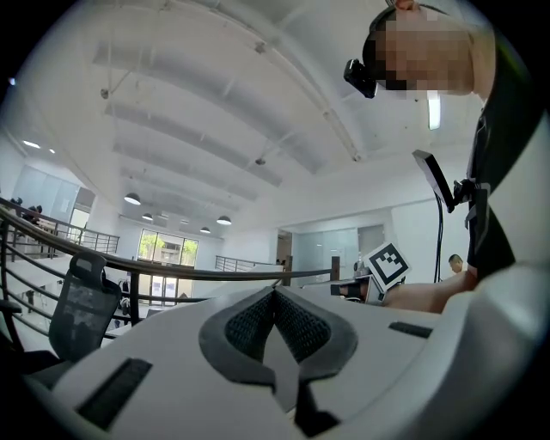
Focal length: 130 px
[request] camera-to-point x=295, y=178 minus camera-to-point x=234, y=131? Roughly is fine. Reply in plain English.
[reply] Point x=295, y=178 is farther by 1.5 m.
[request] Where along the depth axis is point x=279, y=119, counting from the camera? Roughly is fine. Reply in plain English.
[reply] 2.2 m from the camera.
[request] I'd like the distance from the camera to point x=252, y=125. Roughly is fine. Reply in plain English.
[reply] Point x=252, y=125 sits about 2.2 m away.
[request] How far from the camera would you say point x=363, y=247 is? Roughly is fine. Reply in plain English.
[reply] Somewhere near 4.0 m.
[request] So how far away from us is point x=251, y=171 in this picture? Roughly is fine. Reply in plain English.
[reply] The camera is 3.8 m from point x=251, y=171.
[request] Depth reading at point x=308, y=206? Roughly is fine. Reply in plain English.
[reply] 3.6 m from the camera.
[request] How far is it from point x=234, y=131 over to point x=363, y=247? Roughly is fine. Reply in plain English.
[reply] 5.2 m or so.
